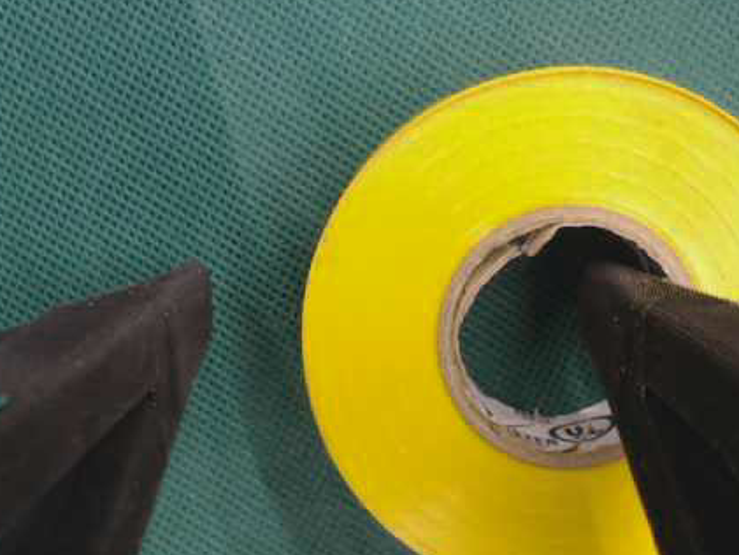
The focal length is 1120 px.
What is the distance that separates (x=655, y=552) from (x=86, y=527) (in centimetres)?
7.7

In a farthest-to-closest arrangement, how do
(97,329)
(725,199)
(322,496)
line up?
(322,496) > (725,199) > (97,329)

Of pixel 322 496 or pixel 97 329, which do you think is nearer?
pixel 97 329

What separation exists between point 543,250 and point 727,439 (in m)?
0.050

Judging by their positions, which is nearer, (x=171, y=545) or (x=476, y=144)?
(x=476, y=144)

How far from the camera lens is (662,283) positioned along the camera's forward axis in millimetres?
150

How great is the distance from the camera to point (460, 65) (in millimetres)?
165

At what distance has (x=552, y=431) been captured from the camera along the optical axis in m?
0.164

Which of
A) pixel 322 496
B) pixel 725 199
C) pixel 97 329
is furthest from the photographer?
pixel 322 496

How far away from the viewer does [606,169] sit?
149 mm

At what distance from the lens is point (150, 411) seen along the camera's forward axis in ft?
0.471

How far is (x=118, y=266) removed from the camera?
0.554 feet

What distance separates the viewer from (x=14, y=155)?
0.546ft

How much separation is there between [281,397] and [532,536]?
0.141 ft

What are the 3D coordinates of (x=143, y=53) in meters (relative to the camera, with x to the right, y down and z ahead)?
(-0.033, -0.033, 0.165)

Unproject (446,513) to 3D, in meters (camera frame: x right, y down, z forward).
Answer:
(0.011, 0.033, 0.156)

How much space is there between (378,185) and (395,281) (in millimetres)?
13

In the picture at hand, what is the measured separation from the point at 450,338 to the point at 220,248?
0.039m

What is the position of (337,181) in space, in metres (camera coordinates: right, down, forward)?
(-0.005, -0.014, 0.167)

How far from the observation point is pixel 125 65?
16.5 cm

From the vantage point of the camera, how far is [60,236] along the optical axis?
16.8cm

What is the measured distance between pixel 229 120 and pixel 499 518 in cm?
7.0

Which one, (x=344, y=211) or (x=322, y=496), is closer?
(x=344, y=211)
